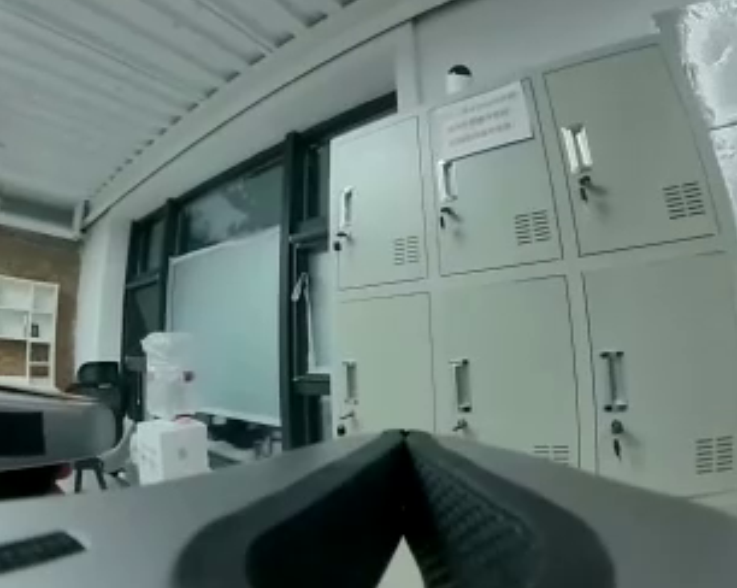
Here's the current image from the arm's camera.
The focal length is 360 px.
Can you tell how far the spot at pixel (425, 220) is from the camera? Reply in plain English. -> Roughly 0.82 m.
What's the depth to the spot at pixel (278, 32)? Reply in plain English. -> Somewhere near 1.73 m.
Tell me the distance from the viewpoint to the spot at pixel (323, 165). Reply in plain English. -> 2.22 m or so.
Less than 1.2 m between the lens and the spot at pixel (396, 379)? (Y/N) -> Y.
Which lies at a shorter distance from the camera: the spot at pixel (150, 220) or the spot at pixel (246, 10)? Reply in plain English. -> the spot at pixel (246, 10)
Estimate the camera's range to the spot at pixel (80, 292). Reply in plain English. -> It's about 3.97 m away.
